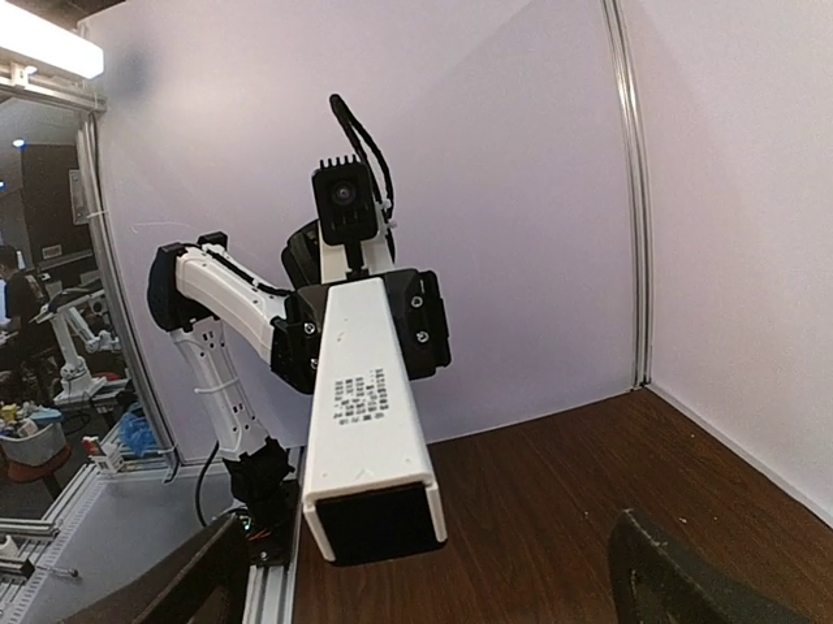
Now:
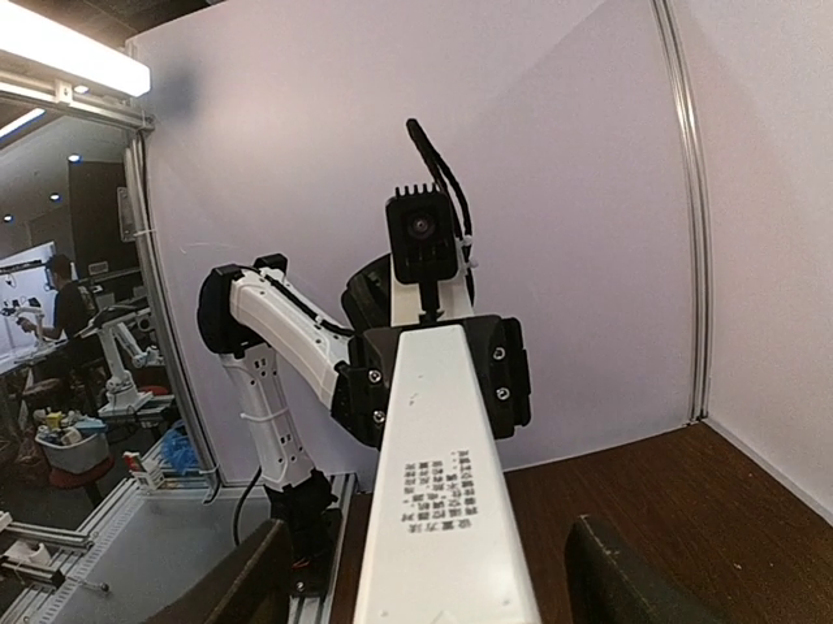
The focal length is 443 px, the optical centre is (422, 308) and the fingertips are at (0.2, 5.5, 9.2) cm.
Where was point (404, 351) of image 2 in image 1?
[332, 301]
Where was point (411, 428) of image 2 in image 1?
[339, 357]
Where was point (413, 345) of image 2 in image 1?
[339, 296]
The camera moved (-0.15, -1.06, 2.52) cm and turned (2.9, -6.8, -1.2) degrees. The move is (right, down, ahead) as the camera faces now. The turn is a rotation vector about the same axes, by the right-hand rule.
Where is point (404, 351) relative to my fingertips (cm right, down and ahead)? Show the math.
Same point in image 1: (332, 301)
Lens distortion: small
Corrected for the turn = (332, 301) rotated by (-2.9, 6.8, 1.2) degrees = (386, 322)
Disparity in y = 322 - 351 = -29 px
Pixels from centre = 322 - 308 = 14 px
Depth = (focal length * move down - pixels from centre * move ahead) / disparity = (443 * (-1.06) - 14 * 2.52) / (-29) = (-469.58 - 35.28) / (-29) = -504.86 / (-29) = 17.4 cm
Right of the camera = (x - centre x) * depth / focal length = (404 - 422) * 17.4 / 443 = -0.7 cm
Down from the camera = (y - centre y) * depth / focal length = (351 - 308) * 17.4 / 443 = 1.7 cm
From the fingertips = (right, down, depth) - fingertips = (-0.7, 1.7, 17.4) - (0.2, 5.5, 9.2) = (-0.9, -3.8, 8.2) cm
Between the fingers? no
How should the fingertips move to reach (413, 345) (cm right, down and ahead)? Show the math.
Same point in image 1: (339, 296)
Lens distortion: small
Corrected for the turn = (339, 296) rotated by (-2.9, 6.8, 1.2) degrees = (393, 317)
Disparity in y = 317 - 345 = -28 px
Pixels from centre = 317 - 308 = 9 px
Depth = (focal length * move down - pixels from centre * move ahead) / disparity = (443 * (-1.06) - 9 * 2.52) / (-28) = (-469.58 - 22.68) / (-28) = -492.26 / (-28) = 17.6 cm
Right of the camera = (x - centre x) * depth / focal length = (413 - 422) * 17.6 / 443 = -0.4 cm
Down from the camera = (y - centre y) * depth / focal length = (345 - 308) * 17.6 / 443 = 1.5 cm
From the fingertips = (right, down, depth) - fingertips = (-0.4, 1.5, 17.6) - (0.2, 5.5, 9.2) = (-0.6, -4.0, 8.4) cm
Between the fingers? no
